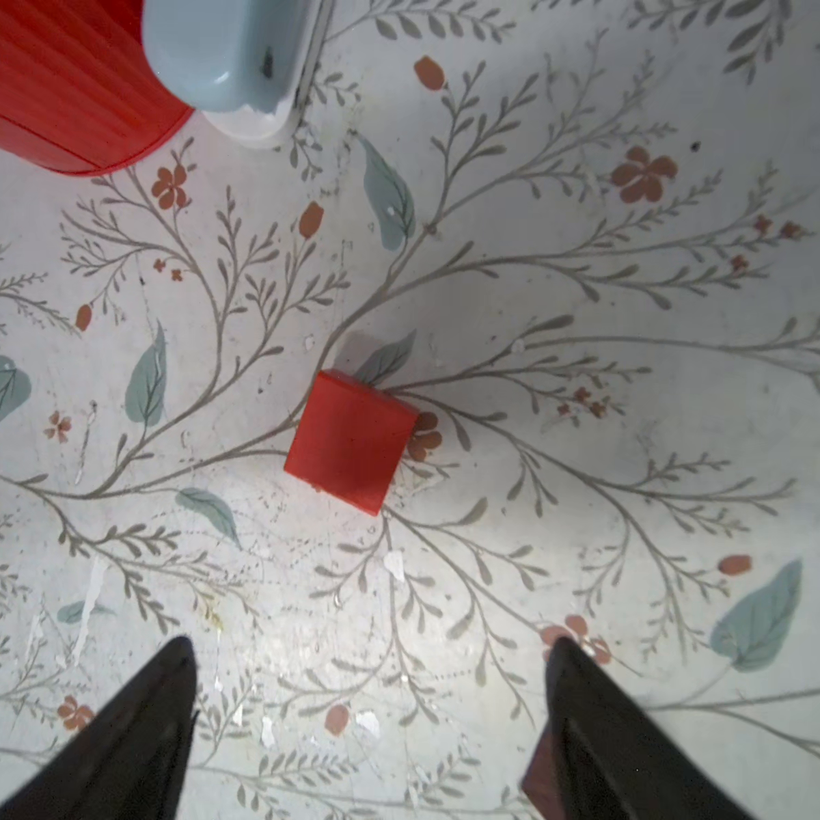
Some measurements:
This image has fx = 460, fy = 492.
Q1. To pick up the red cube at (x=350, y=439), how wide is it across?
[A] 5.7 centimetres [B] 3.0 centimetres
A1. [B]

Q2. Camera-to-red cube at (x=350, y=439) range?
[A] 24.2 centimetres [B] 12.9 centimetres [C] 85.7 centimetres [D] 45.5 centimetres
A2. [B]

